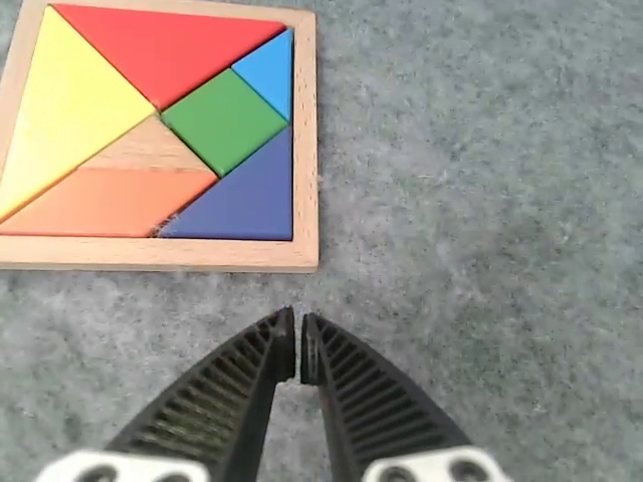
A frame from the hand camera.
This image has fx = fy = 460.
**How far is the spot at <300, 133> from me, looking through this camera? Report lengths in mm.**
184 millimetres.

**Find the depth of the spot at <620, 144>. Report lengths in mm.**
197 millimetres.

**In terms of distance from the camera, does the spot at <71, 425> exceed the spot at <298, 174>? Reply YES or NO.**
NO.

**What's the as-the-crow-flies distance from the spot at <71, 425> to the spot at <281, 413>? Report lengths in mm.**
66 millimetres.

